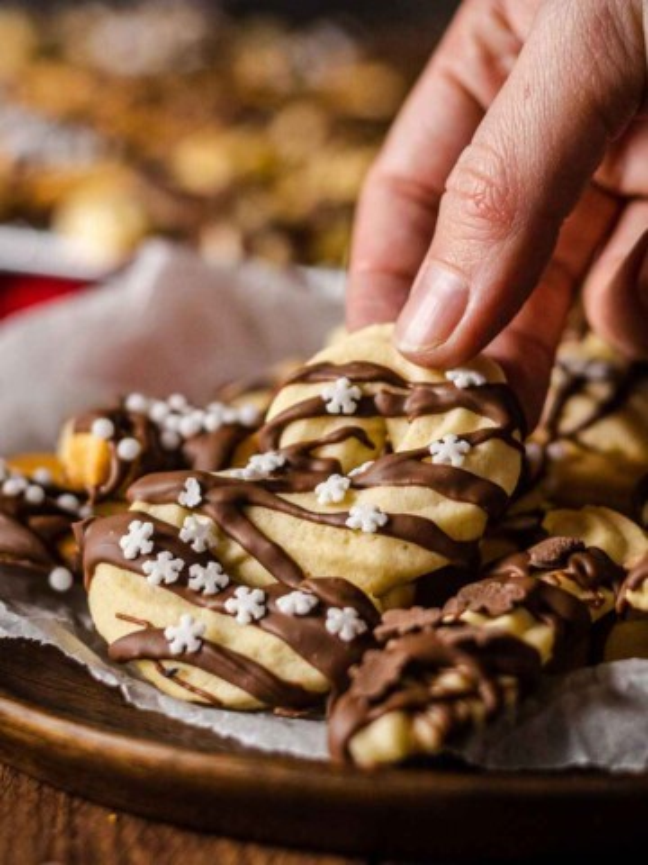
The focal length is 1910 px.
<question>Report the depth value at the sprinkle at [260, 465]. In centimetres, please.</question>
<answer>29.5 cm</answer>
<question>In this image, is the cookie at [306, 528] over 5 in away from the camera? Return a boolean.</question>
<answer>true</answer>
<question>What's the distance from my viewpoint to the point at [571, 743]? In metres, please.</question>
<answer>0.264 m</answer>
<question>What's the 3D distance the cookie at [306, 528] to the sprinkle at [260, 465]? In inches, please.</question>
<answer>0.6 in</answer>
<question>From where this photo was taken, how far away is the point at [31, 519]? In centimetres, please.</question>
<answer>31.8 cm</answer>
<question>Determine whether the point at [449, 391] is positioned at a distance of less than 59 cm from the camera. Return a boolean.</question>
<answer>true</answer>
